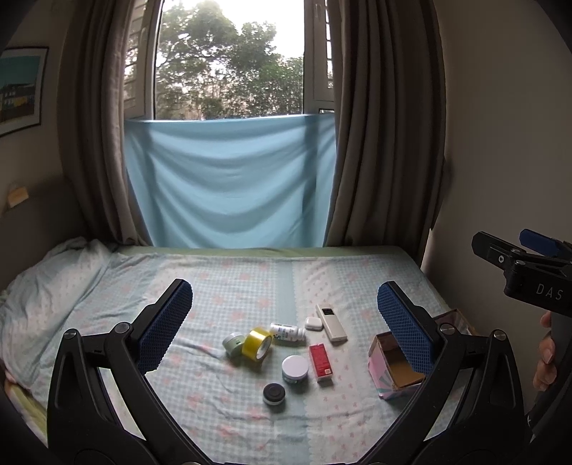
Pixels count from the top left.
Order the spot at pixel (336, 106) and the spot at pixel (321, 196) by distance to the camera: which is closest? the spot at pixel (336, 106)
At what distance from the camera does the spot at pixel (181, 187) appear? approx. 113.8 centimetres
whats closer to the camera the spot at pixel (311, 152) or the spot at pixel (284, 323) the spot at pixel (284, 323)
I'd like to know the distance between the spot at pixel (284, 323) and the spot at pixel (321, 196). approx. 73.6 centimetres
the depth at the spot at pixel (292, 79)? approx. 97.6 centimetres
